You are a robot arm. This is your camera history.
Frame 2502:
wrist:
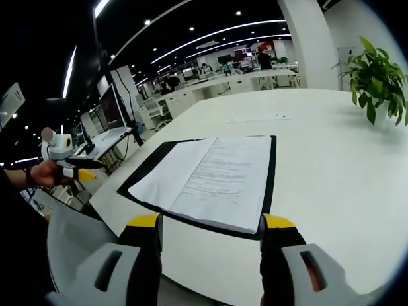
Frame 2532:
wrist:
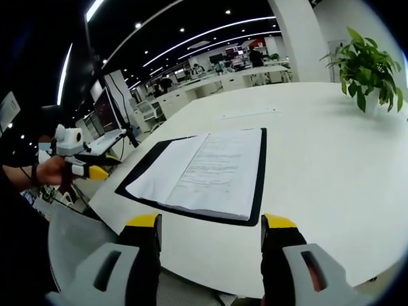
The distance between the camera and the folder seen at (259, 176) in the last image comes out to 27cm.
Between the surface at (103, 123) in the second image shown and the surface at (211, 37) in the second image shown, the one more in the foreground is the surface at (103, 123) in the second image shown.
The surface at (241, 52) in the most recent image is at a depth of 401cm.
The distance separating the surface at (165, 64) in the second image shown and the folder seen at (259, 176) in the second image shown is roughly 650cm.
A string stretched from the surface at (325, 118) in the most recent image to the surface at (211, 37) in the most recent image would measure 651cm.
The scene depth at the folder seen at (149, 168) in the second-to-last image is 49cm.
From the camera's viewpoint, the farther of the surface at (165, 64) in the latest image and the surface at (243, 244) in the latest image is the surface at (165, 64) in the latest image.
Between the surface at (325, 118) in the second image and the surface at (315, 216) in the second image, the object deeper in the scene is the surface at (325, 118) in the second image.
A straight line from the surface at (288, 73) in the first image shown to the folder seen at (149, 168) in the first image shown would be 247cm long.
